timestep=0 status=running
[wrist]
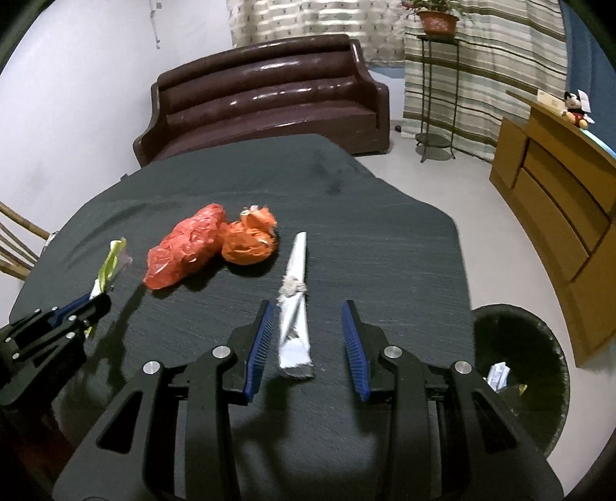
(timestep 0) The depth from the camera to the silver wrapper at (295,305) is fourteen centimetres.
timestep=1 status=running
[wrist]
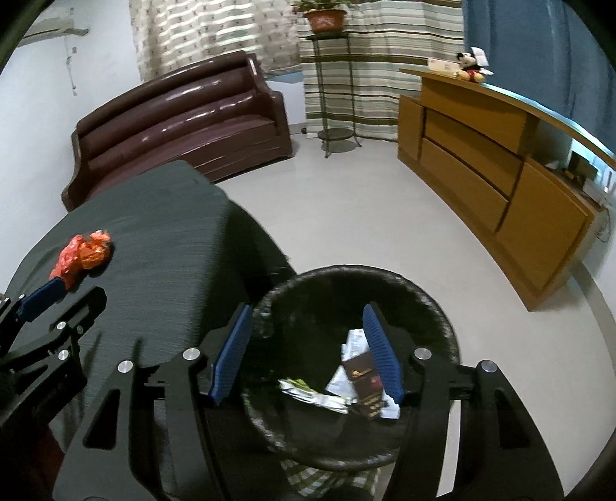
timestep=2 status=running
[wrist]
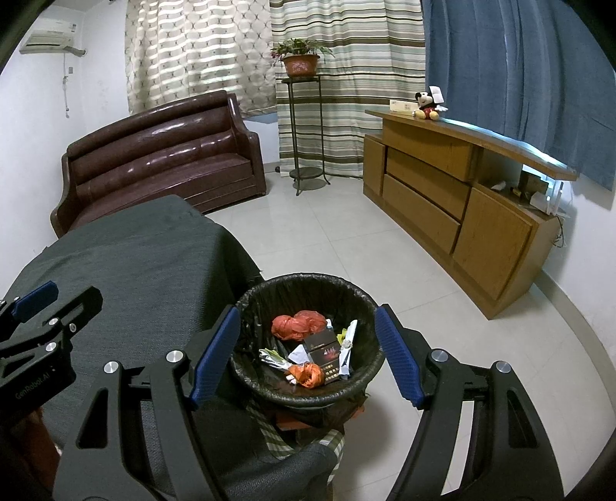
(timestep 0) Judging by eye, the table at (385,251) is eighteen centimetres from the camera.
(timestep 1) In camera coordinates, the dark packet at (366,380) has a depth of twenty-three centimetres.
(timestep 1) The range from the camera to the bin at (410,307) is twenty-five centimetres.
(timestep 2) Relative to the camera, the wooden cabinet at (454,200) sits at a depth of eighty-two centimetres.
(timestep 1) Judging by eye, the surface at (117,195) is thirty-seven centimetres from the camera.
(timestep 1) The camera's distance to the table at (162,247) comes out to twenty centimetres.
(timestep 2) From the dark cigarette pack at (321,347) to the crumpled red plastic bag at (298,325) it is five centimetres.
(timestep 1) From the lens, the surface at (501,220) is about sixty-eight centimetres away.
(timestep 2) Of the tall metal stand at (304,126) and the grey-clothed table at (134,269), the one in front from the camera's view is the grey-clothed table.
